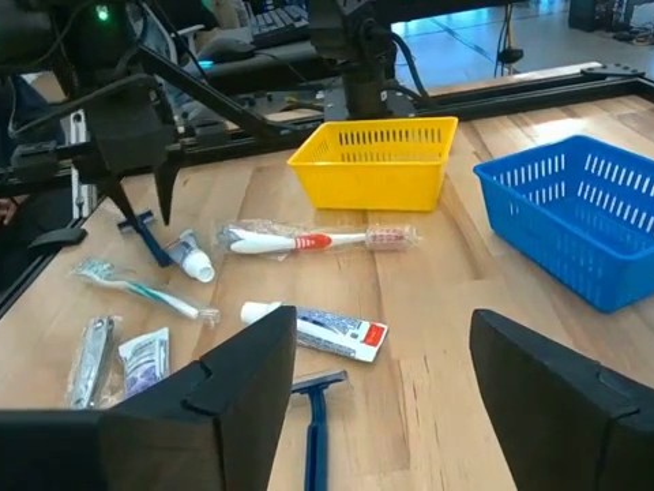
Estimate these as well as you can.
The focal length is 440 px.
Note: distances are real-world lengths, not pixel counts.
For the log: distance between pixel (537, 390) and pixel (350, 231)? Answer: Around 34.7 cm.
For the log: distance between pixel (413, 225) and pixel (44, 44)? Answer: Around 32.4 cm.
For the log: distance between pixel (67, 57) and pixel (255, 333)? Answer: Around 37.2 cm.
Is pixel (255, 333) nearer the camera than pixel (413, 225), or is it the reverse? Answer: Pixel (255, 333).
